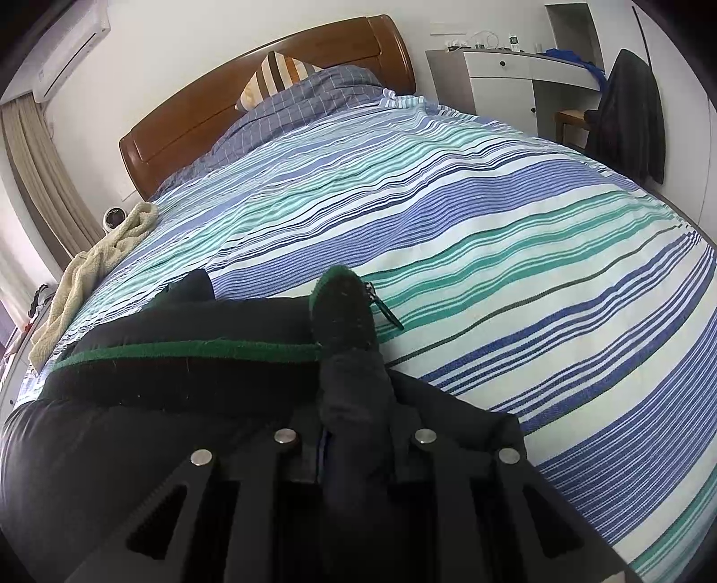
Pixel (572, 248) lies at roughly 4.8 in from the camera.
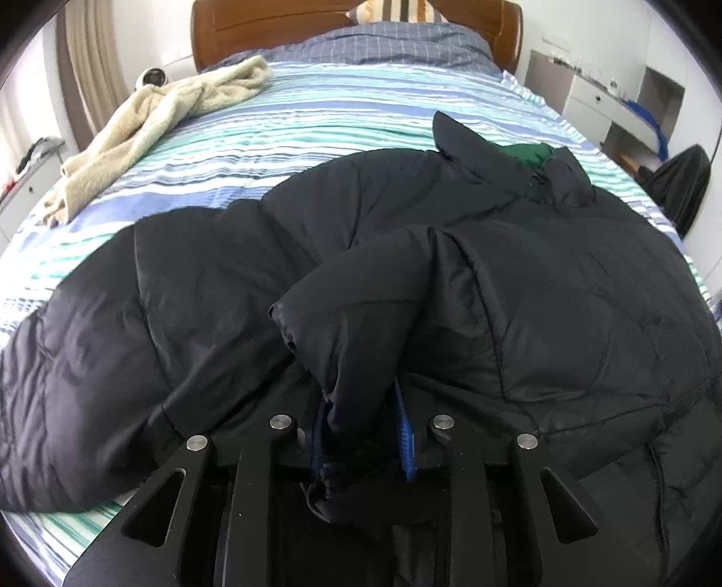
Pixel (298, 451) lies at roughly 2.7 in from the camera.
